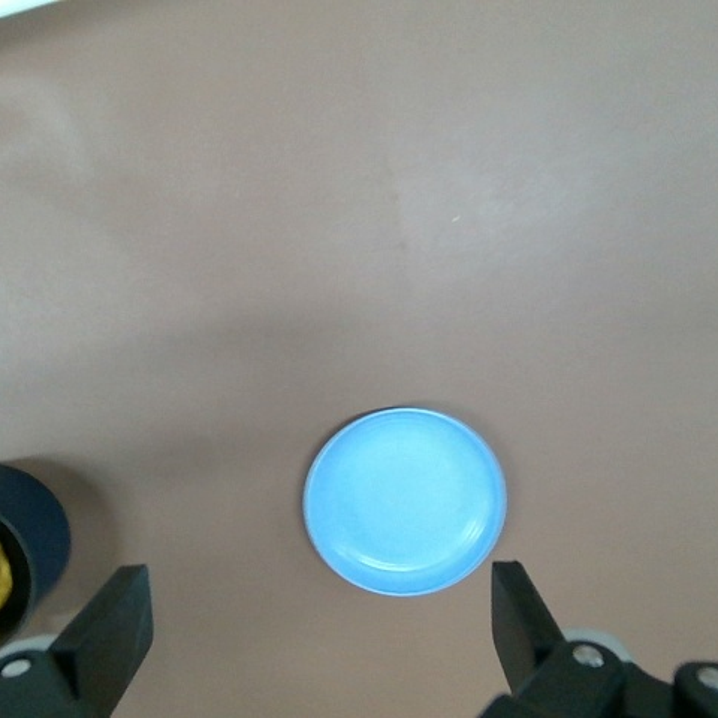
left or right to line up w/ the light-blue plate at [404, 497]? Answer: right
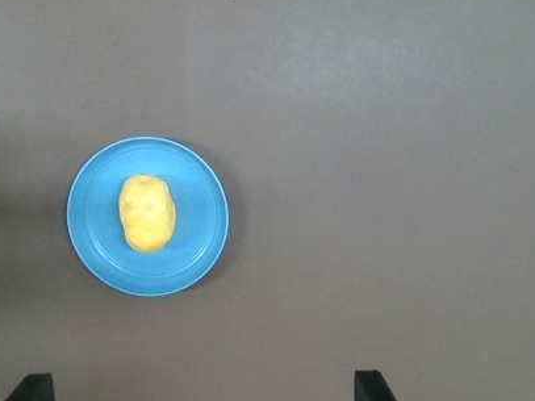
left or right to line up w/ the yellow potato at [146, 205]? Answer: left
